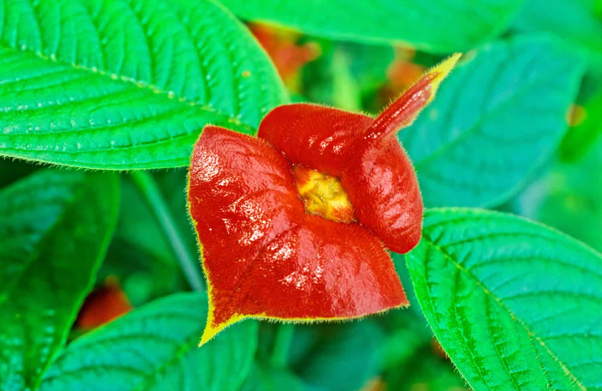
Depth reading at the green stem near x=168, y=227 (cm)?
16.8
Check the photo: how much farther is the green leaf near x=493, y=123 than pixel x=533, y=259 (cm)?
3.6
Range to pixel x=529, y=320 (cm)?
12.4
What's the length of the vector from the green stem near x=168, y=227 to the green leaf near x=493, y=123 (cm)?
8.0
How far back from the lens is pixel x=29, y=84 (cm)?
12.0
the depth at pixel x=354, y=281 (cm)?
10.8
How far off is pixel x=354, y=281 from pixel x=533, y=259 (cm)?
4.1
